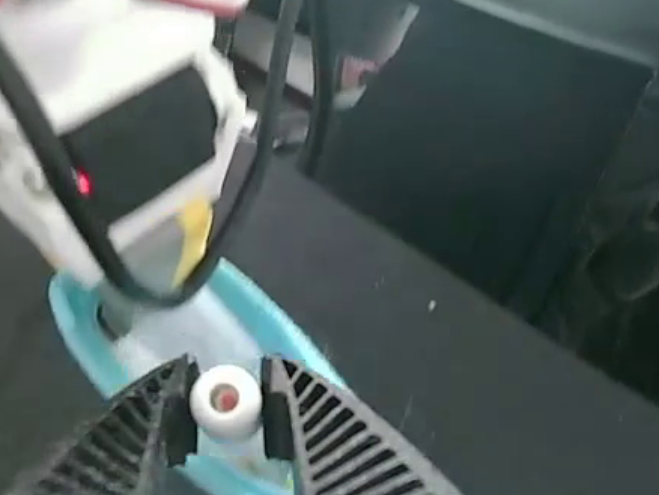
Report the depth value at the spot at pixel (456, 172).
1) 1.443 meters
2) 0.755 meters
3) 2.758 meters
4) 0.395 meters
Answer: 2
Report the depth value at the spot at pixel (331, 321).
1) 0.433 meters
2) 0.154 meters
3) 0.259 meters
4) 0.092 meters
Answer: 1
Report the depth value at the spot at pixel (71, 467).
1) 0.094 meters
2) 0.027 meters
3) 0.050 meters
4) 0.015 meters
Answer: 1
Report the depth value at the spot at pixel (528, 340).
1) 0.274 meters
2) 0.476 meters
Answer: 2
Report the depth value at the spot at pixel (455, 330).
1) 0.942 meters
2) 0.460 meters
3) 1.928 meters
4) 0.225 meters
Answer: 2
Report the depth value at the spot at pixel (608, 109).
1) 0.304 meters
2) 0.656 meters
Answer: 2
